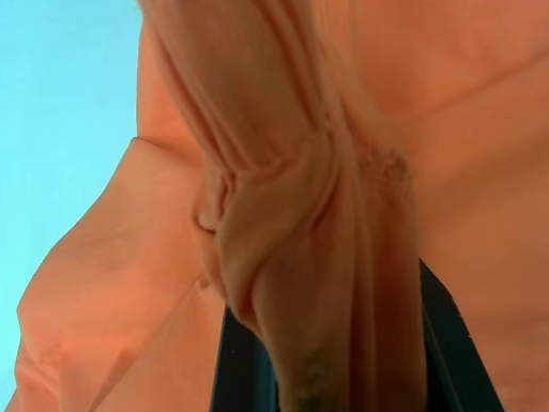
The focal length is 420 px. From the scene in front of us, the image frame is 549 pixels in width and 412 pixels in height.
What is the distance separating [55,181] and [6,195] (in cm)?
3.2

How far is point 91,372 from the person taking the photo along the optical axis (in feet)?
0.475

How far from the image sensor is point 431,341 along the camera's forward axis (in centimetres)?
6.6

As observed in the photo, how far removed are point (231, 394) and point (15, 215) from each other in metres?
0.216

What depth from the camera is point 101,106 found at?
0.230m

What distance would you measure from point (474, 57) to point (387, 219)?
3.70 inches

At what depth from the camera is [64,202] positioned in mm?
224

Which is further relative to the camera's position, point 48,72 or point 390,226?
point 48,72

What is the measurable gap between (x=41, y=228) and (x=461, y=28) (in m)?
0.218

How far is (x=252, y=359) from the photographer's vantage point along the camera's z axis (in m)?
0.066

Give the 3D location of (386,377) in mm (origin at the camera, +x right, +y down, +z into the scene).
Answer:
(17, 26, 66)

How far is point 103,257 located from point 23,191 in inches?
4.51

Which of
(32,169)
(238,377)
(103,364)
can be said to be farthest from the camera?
(32,169)

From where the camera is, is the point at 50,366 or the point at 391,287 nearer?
the point at 391,287

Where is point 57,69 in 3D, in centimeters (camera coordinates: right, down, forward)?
(-12.7, -8.0, 24.4)

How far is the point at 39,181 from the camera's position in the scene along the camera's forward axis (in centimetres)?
23.1

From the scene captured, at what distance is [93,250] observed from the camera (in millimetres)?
156

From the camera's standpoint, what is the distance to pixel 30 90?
0.806 feet

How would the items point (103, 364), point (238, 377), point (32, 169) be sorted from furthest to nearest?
point (32, 169) → point (103, 364) → point (238, 377)

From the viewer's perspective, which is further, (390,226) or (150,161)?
(150,161)

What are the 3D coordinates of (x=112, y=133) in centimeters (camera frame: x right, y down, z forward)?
(-8.6, -3.9, 22.5)

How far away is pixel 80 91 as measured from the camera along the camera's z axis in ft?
0.774

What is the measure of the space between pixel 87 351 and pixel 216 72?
11.7 centimetres
